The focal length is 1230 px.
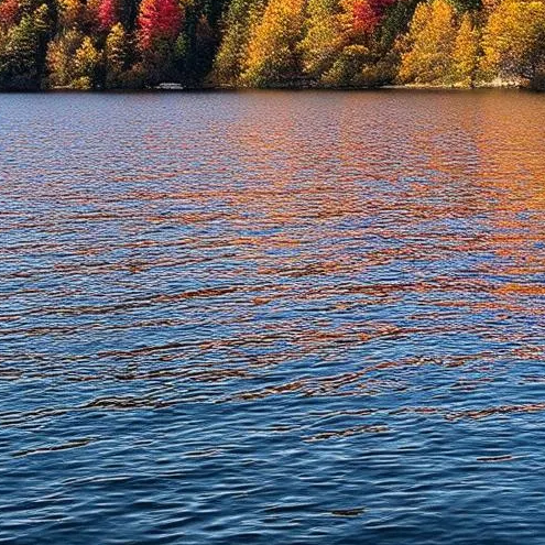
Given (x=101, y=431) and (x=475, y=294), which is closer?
(x=101, y=431)

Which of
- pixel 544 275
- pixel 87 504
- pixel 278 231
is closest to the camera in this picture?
pixel 87 504

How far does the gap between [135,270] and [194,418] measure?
13496 millimetres

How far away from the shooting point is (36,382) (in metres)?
21.8

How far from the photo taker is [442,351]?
24.0 metres

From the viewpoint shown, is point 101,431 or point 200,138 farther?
point 200,138

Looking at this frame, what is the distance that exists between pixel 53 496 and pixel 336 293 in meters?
14.1

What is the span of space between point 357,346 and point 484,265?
935 centimetres

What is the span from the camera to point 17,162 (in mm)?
60492

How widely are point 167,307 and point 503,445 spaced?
11.4 m

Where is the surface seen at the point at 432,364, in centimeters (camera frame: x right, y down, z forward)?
(297, 171, 2302)

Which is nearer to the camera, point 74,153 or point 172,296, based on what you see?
point 172,296

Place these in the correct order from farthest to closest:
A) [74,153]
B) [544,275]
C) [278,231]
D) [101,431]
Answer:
[74,153] > [278,231] > [544,275] > [101,431]

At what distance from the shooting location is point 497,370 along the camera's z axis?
22557 mm

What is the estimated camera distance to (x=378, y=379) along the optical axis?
72.0 feet

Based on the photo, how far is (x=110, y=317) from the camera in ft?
89.2

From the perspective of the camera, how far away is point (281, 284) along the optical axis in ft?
101

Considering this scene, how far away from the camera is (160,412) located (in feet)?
65.3

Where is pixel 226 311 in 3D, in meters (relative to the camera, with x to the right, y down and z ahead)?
(-1.04, 0.86, 27.78)

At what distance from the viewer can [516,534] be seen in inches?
594

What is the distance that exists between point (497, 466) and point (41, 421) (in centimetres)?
710

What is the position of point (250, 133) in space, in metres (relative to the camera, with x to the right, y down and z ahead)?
(-1.41, -8.84, 77.80)

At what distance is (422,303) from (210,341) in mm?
5920
